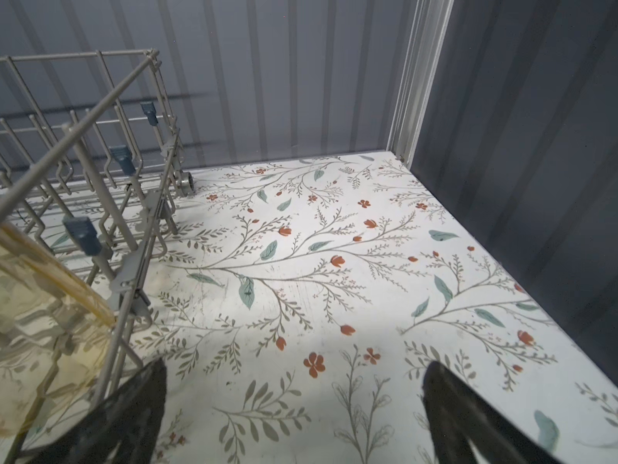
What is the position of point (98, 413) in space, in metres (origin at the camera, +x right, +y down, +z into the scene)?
(-0.055, 0.044, 0.066)

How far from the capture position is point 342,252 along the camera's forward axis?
0.940 feet

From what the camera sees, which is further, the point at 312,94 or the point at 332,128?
the point at 332,128

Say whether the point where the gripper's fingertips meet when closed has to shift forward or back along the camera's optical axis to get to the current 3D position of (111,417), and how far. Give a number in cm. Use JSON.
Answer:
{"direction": "back", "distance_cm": 3.1}

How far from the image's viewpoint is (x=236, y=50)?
0.365 metres

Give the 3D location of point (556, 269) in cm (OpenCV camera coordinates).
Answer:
(25.2, 3.6, 27.8)

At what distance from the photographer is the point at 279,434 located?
0.548 feet

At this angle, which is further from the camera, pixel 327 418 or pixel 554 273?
pixel 554 273

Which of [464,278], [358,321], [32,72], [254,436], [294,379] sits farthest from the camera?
[32,72]

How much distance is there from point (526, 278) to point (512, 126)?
163 millimetres

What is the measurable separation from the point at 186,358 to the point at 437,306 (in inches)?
8.56

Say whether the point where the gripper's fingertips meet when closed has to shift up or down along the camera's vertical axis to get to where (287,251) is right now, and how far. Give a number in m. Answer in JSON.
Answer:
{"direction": "up", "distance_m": 0.029}

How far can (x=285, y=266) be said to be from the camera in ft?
0.881

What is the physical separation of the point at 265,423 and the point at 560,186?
33.2cm

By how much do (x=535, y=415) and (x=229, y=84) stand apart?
47.3cm

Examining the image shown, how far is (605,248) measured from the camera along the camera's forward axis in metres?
0.238

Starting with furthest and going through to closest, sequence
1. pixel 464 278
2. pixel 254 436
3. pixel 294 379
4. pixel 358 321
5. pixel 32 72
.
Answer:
pixel 32 72, pixel 464 278, pixel 358 321, pixel 294 379, pixel 254 436

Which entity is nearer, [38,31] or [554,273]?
[554,273]

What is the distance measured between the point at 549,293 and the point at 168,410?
0.361 metres

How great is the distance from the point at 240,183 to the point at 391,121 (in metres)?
0.293

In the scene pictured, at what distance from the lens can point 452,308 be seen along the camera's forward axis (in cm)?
24.2

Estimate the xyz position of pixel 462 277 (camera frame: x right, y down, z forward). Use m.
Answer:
(0.153, 0.042, 0.269)

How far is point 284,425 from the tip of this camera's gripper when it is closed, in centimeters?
10.2

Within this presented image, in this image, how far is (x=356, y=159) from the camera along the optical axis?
44.8cm

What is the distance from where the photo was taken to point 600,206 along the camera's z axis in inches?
9.38

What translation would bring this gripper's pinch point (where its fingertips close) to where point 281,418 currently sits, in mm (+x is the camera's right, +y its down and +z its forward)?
(-15, 66, 77)

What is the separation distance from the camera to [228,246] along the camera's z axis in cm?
28.6
